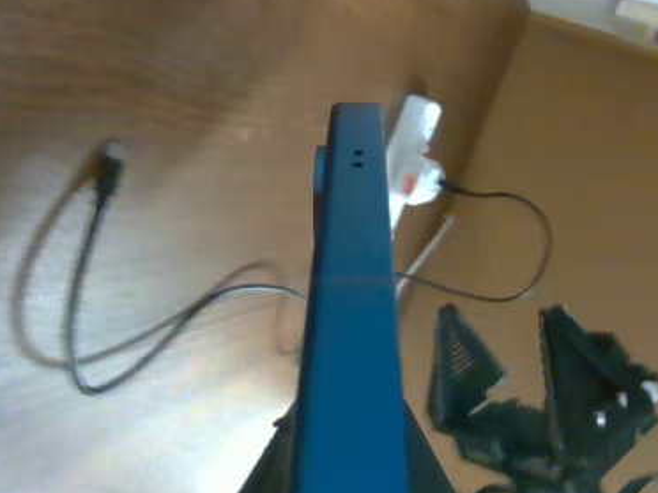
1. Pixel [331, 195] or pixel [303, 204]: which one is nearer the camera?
pixel [331, 195]
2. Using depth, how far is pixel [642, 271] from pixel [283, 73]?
approximately 71 cm
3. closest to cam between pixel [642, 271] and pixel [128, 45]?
pixel [128, 45]
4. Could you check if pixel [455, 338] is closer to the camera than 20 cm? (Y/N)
N
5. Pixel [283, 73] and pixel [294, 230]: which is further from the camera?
pixel [294, 230]
